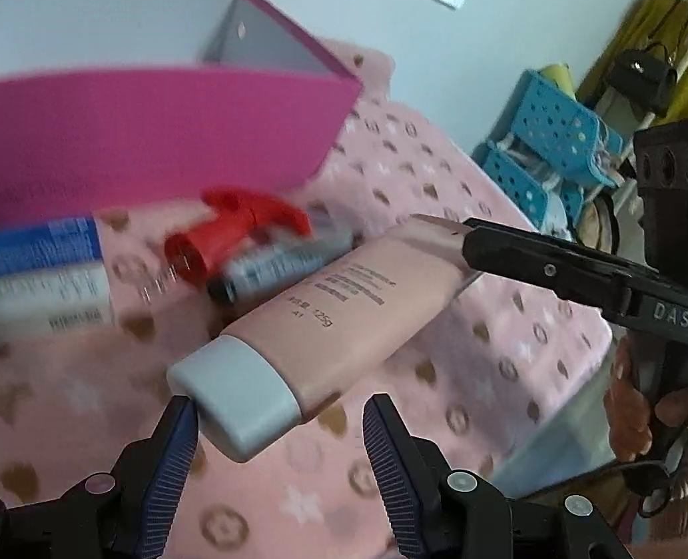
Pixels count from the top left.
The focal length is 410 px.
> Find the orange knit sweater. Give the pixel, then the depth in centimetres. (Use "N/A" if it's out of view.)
N/A
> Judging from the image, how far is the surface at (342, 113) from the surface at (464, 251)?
approx 16.0 cm
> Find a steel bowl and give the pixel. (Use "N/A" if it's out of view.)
N/A
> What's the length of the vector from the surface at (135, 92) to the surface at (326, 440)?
Around 21.0 cm.
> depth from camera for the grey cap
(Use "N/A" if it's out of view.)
11.1 cm from the camera.
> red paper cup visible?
Nope.
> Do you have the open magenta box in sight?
Yep.
